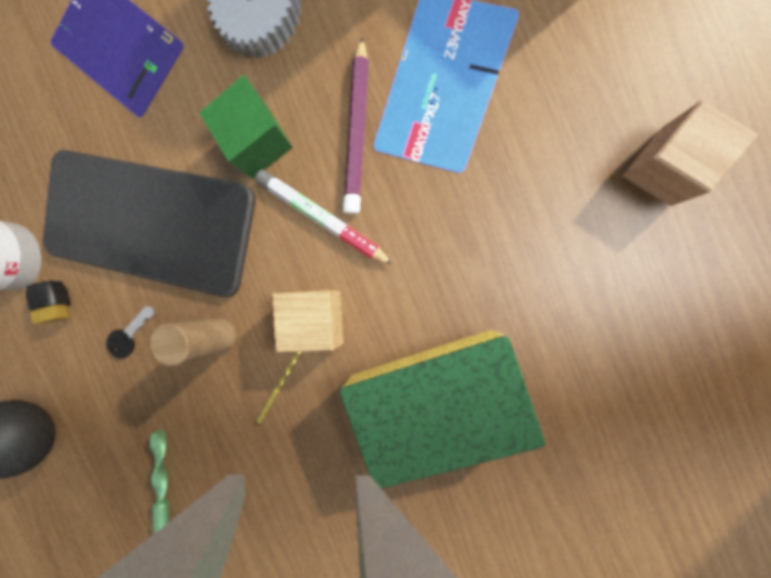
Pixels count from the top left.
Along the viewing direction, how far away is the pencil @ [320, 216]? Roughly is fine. about 0.23 metres
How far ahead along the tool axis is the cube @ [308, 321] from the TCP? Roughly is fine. about 0.11 metres
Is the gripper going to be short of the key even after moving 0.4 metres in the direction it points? no
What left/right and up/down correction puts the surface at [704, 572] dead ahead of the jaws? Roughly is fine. 0.21 metres to the right, then 0.11 metres down
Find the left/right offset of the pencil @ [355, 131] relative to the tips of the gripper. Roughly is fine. 0.02 metres to the right
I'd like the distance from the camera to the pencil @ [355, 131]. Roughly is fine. about 0.22 metres
